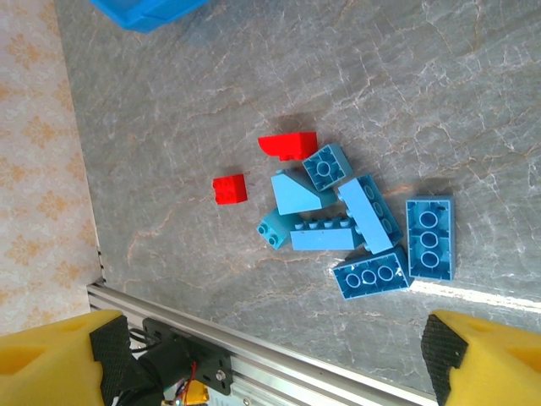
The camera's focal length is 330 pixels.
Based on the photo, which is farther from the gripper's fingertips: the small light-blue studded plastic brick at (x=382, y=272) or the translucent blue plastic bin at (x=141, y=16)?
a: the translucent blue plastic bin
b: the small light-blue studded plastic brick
a: the translucent blue plastic bin

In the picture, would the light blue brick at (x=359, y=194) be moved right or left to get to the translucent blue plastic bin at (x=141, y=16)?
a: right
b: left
b: left

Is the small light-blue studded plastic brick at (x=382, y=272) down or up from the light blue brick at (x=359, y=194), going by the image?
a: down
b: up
a: down

